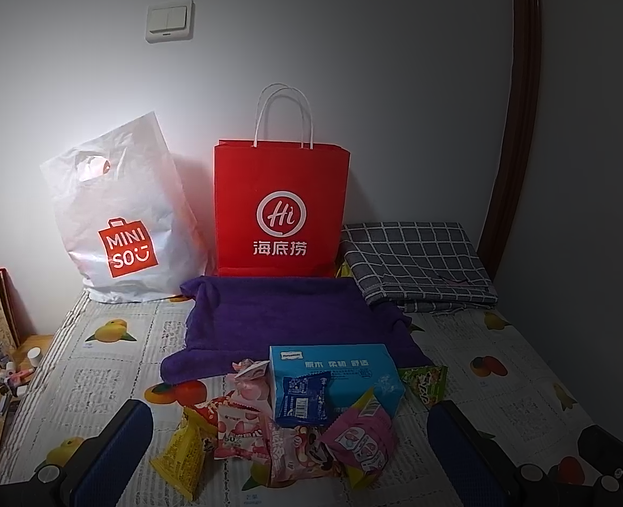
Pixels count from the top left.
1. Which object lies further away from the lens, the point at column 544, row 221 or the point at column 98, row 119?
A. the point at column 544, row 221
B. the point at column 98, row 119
A.
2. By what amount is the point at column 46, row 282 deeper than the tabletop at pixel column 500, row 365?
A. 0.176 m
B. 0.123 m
B.
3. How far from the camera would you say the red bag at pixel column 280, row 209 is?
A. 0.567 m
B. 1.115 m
A.
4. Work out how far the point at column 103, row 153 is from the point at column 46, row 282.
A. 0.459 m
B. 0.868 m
A.
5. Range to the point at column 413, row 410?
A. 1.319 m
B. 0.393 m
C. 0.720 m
B.
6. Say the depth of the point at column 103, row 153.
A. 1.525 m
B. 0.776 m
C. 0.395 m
C.
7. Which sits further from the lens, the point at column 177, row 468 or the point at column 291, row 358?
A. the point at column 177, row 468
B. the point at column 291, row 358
B.
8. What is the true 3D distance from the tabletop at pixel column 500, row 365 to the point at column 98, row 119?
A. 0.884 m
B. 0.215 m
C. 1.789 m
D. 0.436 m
A.
